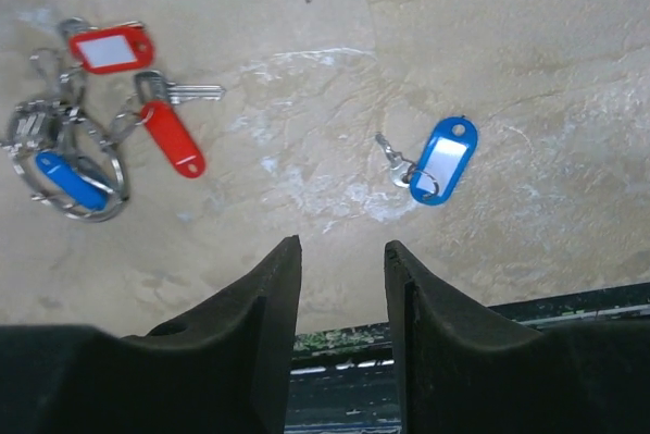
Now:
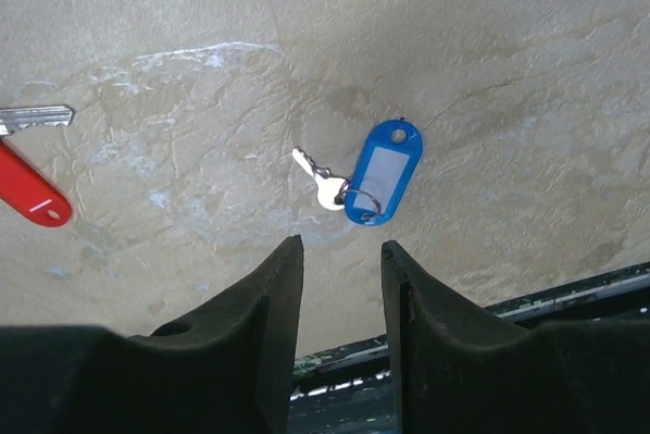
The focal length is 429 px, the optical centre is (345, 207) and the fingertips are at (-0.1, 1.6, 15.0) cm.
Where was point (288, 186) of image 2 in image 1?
[367, 164]
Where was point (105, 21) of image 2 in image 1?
[259, 28]
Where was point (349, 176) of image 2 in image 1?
[416, 161]
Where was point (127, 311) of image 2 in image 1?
[226, 259]
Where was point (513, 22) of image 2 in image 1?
[556, 45]
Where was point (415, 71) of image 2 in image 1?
[476, 79]
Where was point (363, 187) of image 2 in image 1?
[427, 169]
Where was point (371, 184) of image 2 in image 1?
[433, 169]
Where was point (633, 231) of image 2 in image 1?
out of view
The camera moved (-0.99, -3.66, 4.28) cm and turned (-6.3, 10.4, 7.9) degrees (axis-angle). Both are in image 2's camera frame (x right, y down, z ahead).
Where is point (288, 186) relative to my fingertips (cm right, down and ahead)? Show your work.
Same point in image 1: (367, 164)
Lens distortion: small
With the camera's turn undone = (367, 164) rotated by (6.3, -10.4, -7.9) degrees = (279, 118)
Disparity in y = 118 - 186 = -68 px
Pixels from centre = 118 - 207 = -89 px
Depth = (focal length * move down - pixels from centre * move ahead) / disparity = (429 * (-3.66) - (-89) * 4.28) / (-68) = (-1570.14 - (-380.92)) / (-68) = -1189.22 / (-68) = 17.5 cm
Right of the camera = (x - centre x) * depth / focal length = (288 - 345) * 17.5 / 429 = -2.3 cm
Down from the camera = (y - centre y) * depth / focal length = (186 - 207) * 17.5 / 429 = -0.9 cm
Offset = (right, down, depth) - fingertips = (-2.3, -0.9, 17.5) - (-0.1, 1.6, 15.0) = (-2.2, -2.5, 2.5) cm
Between the fingers? no
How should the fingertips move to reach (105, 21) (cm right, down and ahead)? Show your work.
Same point in image 1: (259, 28)
Lens distortion: small
With the camera's turn undone = (259, 28) rotated by (6.3, -10.4, -7.9) degrees = (136, -23)
Disparity in y = -23 - 21 = -44 px
Pixels from centre = -23 - 207 = -230 px
Depth = (focal length * move down - pixels from centre * move ahead) / disparity = (429 * (-3.66) - (-230) * 4.28) / (-44) = (-1570.14 - (-984.4)) / (-44) = -585.74 / (-44) = 13.3 cm
Right of the camera: about -7.6 cm
Down from the camera: about -5.9 cm
Offset = (right, down, depth) - fingertips = (-7.6, -5.9, 13.3) - (-0.1, 1.6, 15.0) = (-7.5, -7.5, -1.7) cm
Between the fingers? no
